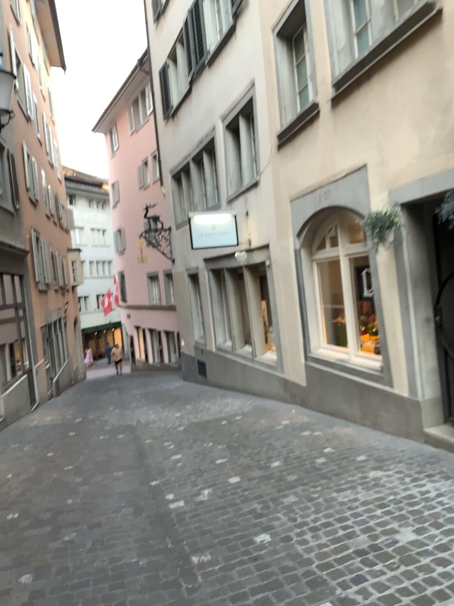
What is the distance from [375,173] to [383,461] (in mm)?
2539

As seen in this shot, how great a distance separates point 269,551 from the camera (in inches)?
119

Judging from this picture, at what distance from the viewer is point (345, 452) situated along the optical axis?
4586 mm

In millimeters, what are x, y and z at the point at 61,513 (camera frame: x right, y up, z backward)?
(-1314, -1675, -4016)

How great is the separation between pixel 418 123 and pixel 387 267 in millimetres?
1270

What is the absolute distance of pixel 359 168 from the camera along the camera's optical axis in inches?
191

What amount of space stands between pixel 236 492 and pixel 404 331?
2.04 metres

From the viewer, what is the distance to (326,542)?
301 centimetres

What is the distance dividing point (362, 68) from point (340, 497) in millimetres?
3654

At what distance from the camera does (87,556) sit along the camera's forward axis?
10.7 ft

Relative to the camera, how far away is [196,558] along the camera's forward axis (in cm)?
308

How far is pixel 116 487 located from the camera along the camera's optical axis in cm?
450

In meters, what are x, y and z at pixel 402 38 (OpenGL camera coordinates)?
(1.41, 2.14, -4.13)

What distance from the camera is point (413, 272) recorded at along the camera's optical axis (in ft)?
14.9

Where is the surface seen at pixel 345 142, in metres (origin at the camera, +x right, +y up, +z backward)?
(1.14, 1.54, -4.93)

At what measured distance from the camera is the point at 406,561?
268 centimetres
